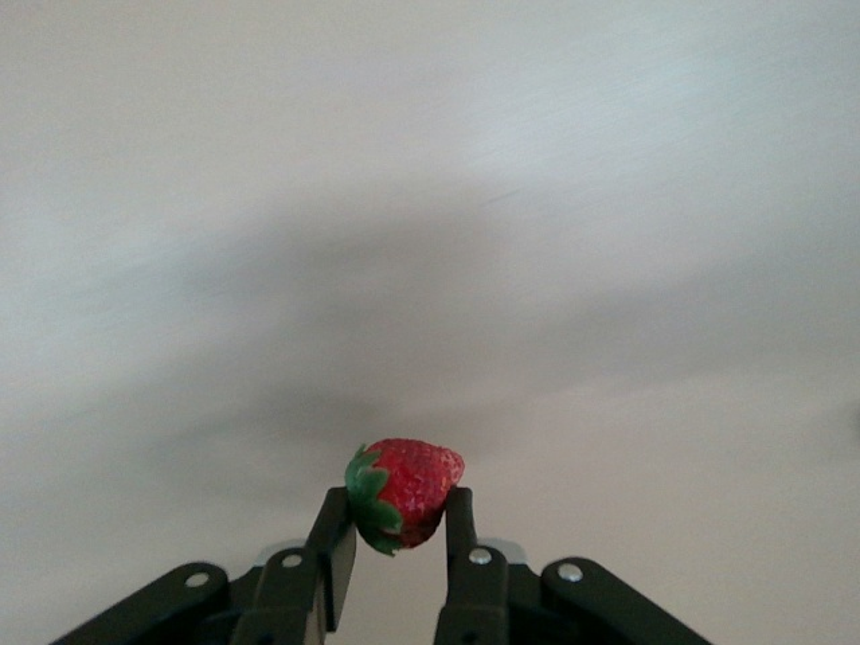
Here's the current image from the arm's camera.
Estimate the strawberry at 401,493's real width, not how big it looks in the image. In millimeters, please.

31mm

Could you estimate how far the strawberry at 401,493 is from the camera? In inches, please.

5.6in

